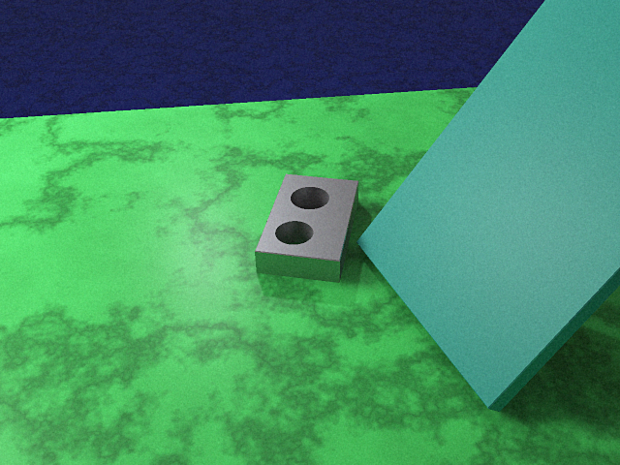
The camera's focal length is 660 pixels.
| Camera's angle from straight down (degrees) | 52 |
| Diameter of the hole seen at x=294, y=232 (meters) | 0.022 |
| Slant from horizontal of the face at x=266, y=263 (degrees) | 90 |
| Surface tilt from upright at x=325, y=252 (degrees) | 90 |
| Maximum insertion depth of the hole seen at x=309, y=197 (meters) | 0.014 |
